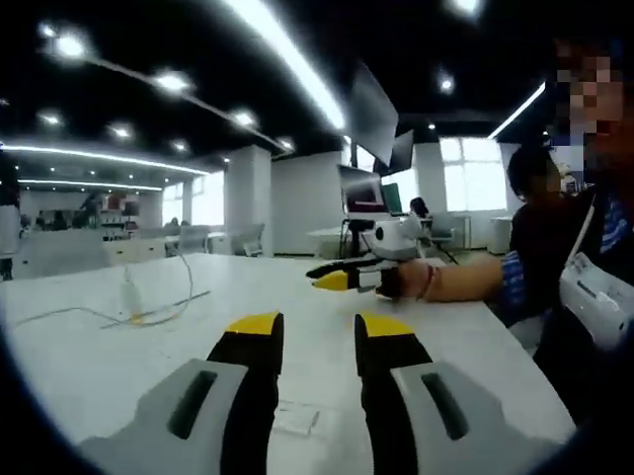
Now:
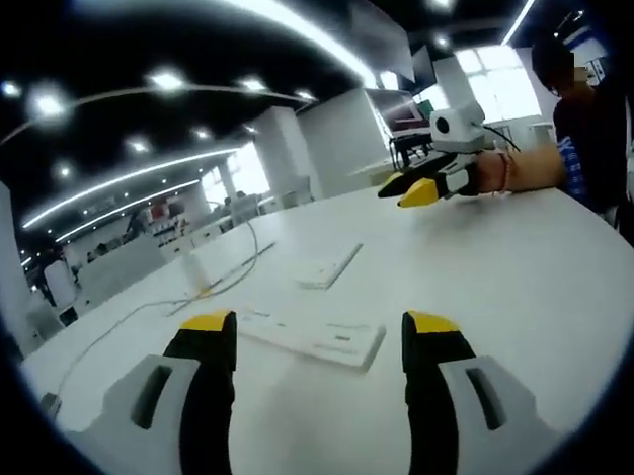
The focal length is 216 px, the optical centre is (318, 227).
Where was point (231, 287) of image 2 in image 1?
[162, 323]
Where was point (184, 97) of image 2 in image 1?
[179, 105]
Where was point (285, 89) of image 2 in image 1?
[270, 132]
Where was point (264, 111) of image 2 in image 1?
[244, 147]
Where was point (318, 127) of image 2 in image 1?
[287, 179]
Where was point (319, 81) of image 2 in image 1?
[303, 135]
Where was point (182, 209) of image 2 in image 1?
[137, 211]
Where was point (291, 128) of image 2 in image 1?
[263, 171]
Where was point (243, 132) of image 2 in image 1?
[218, 159]
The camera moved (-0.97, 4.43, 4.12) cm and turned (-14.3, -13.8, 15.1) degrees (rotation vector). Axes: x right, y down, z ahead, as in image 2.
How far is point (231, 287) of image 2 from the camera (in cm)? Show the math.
Match in image 1: (162, 323)
Lens distortion: too large to triangulate
Depth by eye ≈ 32.1 cm
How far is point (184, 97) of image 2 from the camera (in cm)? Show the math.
Match in image 1: (179, 105)
Lens distortion: too large to triangulate
Depth by eye ≈ 235.1 cm
